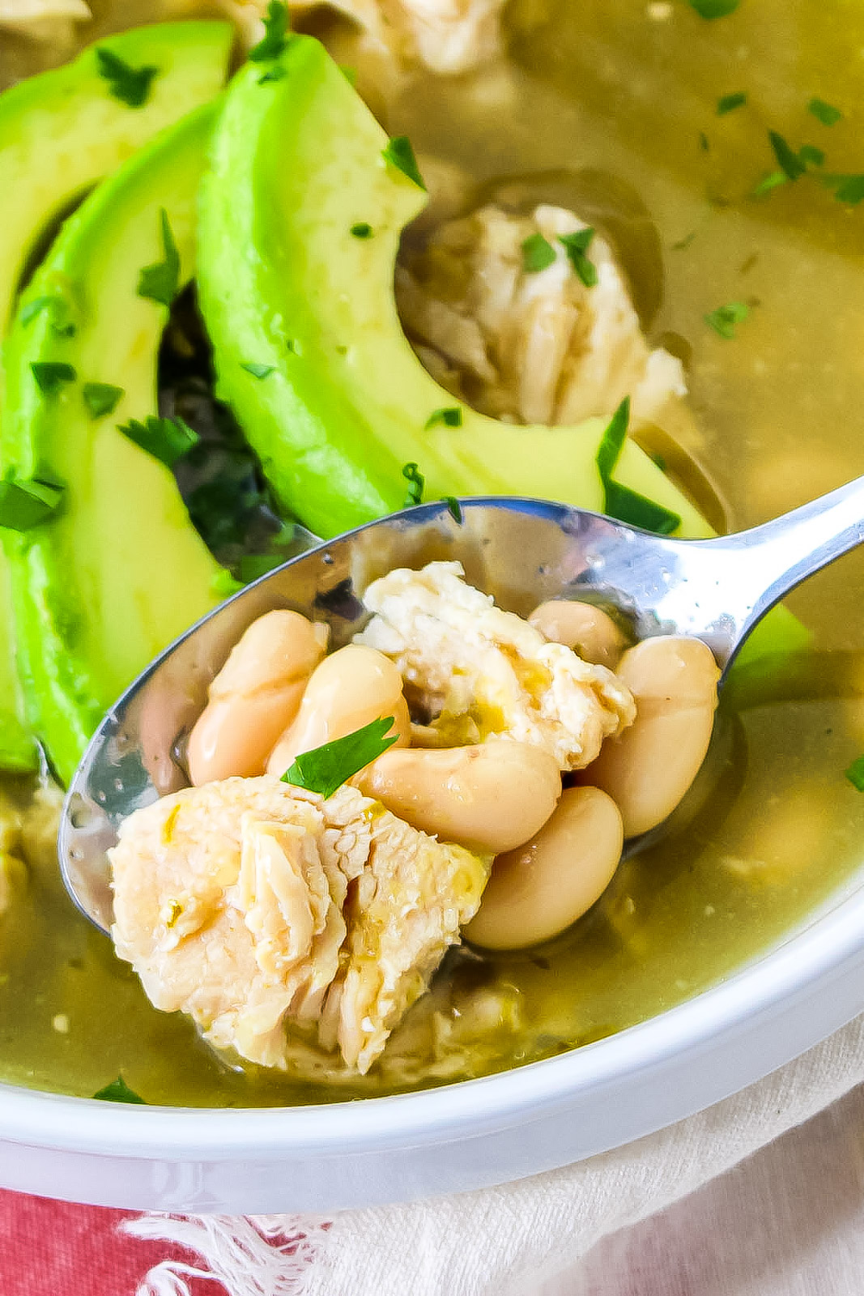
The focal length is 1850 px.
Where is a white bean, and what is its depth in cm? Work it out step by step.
Position in the image: (660, 729)
Endpoints: (628, 835), (686, 638)
Apparent span = √((686 − 628)² + (835 − 638)²) = 205 px
Physical span ≈ 1.8 cm
Depth = focal length × physical span ÷ apparent span = 1850 × 1.8 ÷ 205 = 16.2 cm
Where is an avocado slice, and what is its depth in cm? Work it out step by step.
Position in the image: (350, 321)
Endpoints: (222, 110), (459, 492)
Apparent span = √((459 − 222)² + (492 − 110)²) = 450 px
Physical span ≈ 4.3 cm
Depth = focal length × physical span ÷ apparent span = 1850 × 4.3 ÷ 450 = 17.7 cm
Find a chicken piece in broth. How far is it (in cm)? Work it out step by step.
Position in the image: (287, 914)
Endpoints: (116, 893), (457, 935)
Apparent span = √((457 − 116)² + (935 − 893)²) = 344 px
Physical span ≈ 2.9 cm
Depth = focal length × physical span ÷ apparent span = 1850 × 2.9 ÷ 344 = 15.6 cm
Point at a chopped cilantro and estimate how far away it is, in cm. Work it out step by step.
Position in the image: (622, 494)
Endpoints: (609, 421), (648, 530)
Apparent span = √((648 − 609)² + (530 − 421)²) = 116 px
Physical span ≈ 1.1 cm
Depth = focal length × physical span ÷ apparent span = 1850 × 1.1 ÷ 116 = 17.5 cm
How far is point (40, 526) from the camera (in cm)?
16.8
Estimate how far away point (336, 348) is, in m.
0.176
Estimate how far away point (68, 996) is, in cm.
17.2
